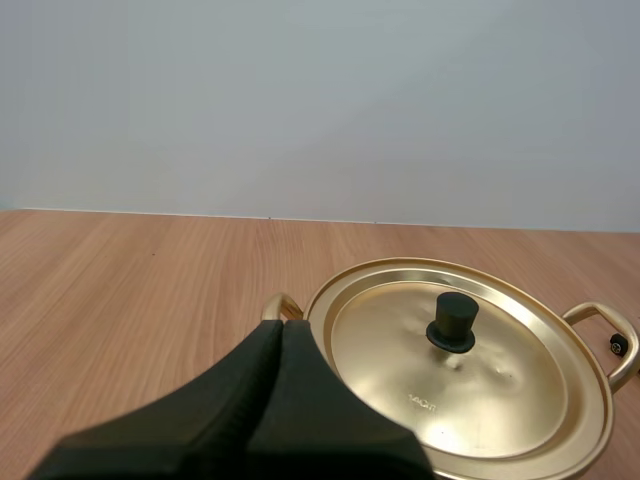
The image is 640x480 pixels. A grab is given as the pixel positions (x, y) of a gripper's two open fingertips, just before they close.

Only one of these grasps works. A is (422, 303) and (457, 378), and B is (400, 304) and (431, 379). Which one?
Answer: A

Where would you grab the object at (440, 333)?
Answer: [[399, 336], [503, 344]]

